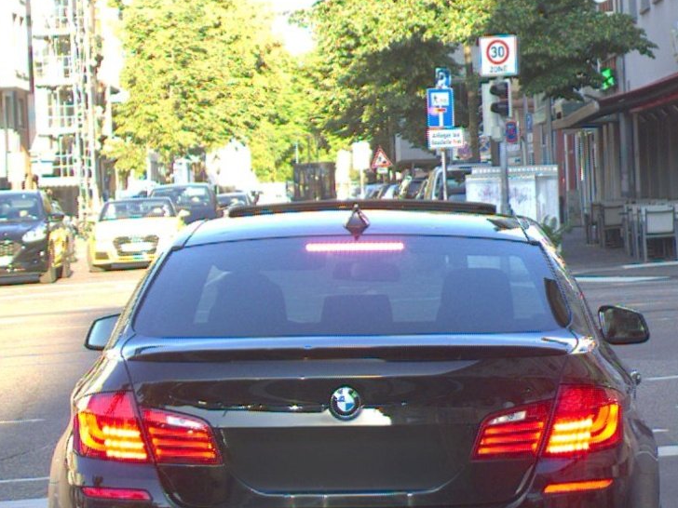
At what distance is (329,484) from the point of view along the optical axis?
889 cm

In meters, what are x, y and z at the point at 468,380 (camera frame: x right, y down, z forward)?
(0.36, 0.35, 8.94)

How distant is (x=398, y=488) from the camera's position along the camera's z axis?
29.2 feet

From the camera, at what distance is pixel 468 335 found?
889cm

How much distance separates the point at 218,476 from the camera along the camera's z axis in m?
8.91

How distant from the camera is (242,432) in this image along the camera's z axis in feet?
29.5

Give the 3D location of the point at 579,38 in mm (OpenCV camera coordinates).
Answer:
(3990, -3554, 52744)

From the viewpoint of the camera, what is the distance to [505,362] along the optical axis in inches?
358

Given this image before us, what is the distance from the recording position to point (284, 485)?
29.2 ft

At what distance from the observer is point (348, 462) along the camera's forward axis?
8.93 m

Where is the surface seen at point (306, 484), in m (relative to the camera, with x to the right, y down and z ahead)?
(-0.09, 0.64, 8.89)

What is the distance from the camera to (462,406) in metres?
8.88
